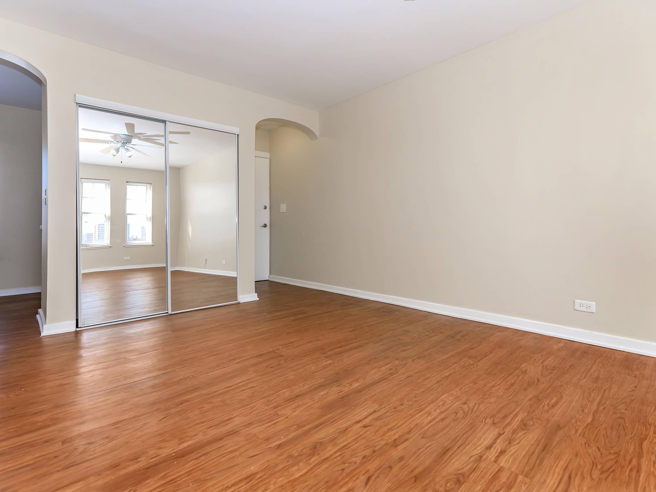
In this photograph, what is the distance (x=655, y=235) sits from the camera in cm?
256

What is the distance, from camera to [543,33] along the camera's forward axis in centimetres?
304

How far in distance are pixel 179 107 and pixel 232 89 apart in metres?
0.79

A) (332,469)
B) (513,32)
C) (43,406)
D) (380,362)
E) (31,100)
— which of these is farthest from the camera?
(31,100)

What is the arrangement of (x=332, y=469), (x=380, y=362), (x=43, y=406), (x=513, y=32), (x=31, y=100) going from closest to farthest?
(x=332, y=469) < (x=43, y=406) < (x=380, y=362) < (x=513, y=32) < (x=31, y=100)

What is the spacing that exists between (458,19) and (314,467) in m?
3.52

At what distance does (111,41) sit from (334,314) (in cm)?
355

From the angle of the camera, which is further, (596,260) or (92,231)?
(92,231)

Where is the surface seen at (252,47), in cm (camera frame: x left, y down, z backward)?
(77, -200, -342)

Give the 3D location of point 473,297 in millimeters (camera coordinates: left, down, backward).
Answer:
(-1540, 542, -3590)

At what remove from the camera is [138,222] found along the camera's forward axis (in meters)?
3.71

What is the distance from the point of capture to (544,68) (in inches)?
120

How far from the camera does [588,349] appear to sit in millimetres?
2740

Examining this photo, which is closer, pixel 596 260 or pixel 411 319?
pixel 596 260

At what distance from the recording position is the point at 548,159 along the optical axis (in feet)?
10.0

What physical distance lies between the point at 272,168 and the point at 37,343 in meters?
4.29

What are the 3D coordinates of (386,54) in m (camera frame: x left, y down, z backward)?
(-0.62, -2.03, -3.60)

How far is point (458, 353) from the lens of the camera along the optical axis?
2645 mm

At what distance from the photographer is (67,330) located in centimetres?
317

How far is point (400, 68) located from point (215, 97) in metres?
2.26

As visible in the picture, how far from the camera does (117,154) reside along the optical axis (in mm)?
3501

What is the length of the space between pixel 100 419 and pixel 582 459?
7.28 feet

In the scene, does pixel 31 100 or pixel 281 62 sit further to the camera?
pixel 31 100
